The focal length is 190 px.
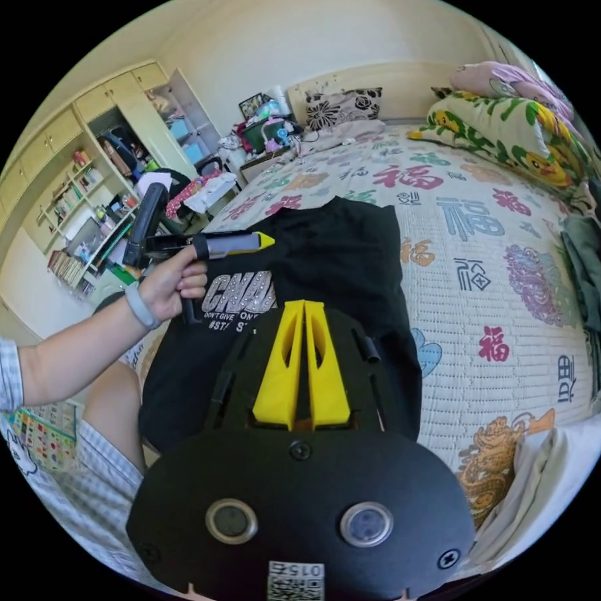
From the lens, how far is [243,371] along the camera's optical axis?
72mm

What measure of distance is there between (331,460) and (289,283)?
29.7cm

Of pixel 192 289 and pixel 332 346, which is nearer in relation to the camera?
pixel 332 346

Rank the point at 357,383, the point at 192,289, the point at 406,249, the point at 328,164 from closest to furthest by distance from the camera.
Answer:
the point at 357,383
the point at 192,289
the point at 406,249
the point at 328,164

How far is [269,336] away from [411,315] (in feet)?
0.687

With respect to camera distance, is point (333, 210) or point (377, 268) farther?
point (333, 210)

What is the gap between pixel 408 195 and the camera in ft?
1.207

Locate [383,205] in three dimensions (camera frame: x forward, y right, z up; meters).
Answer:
(0.374, 0.190, 0.220)

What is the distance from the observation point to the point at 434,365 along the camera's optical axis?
0.575 ft

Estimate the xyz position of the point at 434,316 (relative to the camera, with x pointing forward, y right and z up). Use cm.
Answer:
(20.6, 17.5, -2.0)

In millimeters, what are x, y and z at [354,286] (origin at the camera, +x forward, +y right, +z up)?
(262, 78, 21)

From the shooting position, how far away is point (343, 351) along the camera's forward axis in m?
0.081

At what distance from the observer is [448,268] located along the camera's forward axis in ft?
0.758

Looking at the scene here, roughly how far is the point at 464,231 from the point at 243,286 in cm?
46.3

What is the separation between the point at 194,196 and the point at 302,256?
126.1 cm

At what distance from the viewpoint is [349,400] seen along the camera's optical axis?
61mm

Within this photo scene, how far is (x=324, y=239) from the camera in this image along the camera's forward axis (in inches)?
13.89

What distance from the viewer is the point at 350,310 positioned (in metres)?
0.248

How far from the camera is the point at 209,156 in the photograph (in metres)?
2.023

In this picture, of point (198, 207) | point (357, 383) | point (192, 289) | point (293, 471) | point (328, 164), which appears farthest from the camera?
point (198, 207)

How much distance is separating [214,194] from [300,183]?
0.877 m

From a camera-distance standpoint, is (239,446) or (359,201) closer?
(239,446)

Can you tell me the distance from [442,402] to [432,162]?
74.3cm
